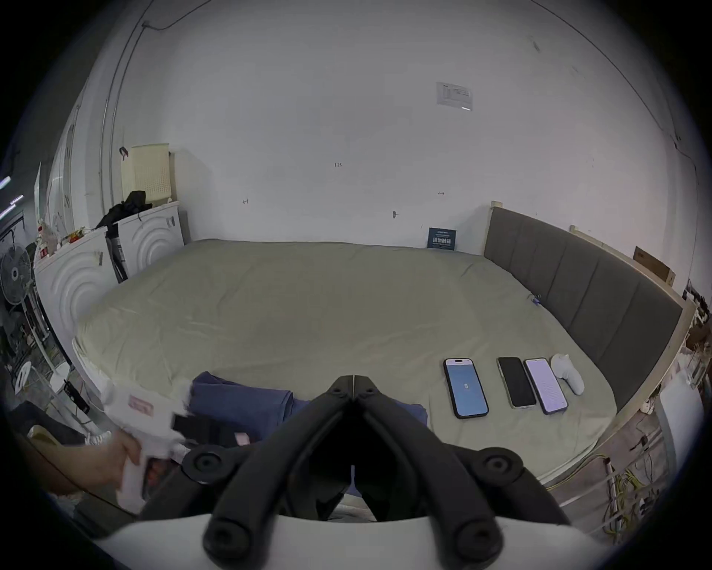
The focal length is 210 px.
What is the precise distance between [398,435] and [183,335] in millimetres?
625

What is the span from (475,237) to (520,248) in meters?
0.461

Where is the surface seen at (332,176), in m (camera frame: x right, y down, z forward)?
(-0.138, -0.630, 1.116)

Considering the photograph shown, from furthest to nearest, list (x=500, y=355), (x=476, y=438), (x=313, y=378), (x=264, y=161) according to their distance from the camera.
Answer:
(x=264, y=161) → (x=500, y=355) → (x=313, y=378) → (x=476, y=438)

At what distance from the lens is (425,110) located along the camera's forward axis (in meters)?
0.884

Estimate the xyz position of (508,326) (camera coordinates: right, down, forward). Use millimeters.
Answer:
(452, 121, 511)

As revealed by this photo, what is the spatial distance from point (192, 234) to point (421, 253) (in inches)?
68.13

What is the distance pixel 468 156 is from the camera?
3.192 feet

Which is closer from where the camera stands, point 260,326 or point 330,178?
point 260,326

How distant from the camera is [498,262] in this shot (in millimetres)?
920

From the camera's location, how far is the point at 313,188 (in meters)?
1.154

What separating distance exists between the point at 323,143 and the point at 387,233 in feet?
2.181

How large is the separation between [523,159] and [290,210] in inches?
61.22

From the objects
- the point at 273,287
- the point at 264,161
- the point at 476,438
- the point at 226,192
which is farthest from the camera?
the point at 226,192

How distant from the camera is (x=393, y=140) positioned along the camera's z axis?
0.992 meters

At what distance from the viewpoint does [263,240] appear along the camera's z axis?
1326mm

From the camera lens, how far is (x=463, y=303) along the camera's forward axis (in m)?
0.635

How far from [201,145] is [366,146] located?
1203 mm

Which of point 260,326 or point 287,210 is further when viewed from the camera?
point 287,210

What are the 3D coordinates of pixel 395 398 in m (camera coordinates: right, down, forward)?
(0.073, 0.211, 0.353)

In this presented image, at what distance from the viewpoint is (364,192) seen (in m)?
1.146

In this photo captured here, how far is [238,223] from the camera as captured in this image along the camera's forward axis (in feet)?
4.219

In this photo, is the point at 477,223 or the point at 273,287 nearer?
the point at 273,287
